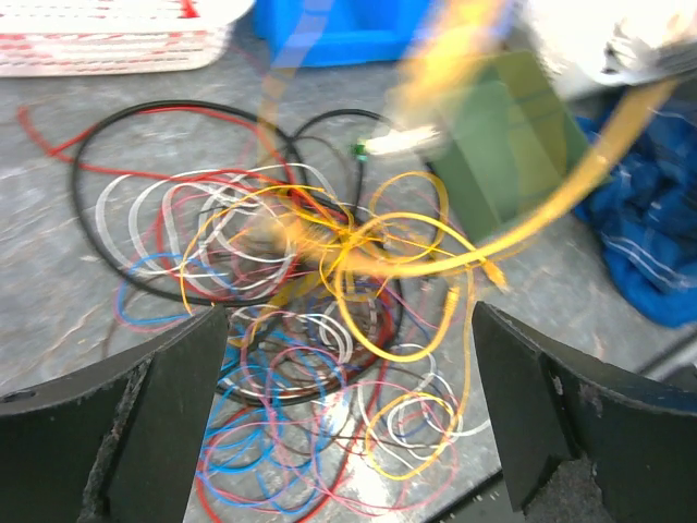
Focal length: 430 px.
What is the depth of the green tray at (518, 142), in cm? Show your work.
True size ≈ 17.6 cm
Opposite edges: (464, 89), (537, 203)
Apparent size = √((537 − 464)² + (203 − 89)²) = 135 px
Depth = focal length × true size ÷ apparent size = 430 × 17.6 ÷ 135 = 56.1 cm
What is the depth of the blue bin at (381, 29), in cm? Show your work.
True size ≈ 19.0 cm
Opposite edges: (256, 33), (424, 33)
Apparent size = 424 − 256 = 168 px
Depth = focal length × true size ÷ apparent size = 430 × 19.0 ÷ 168 = 48.6 cm
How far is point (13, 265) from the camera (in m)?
0.344
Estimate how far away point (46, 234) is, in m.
0.358
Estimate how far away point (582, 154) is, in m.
0.525
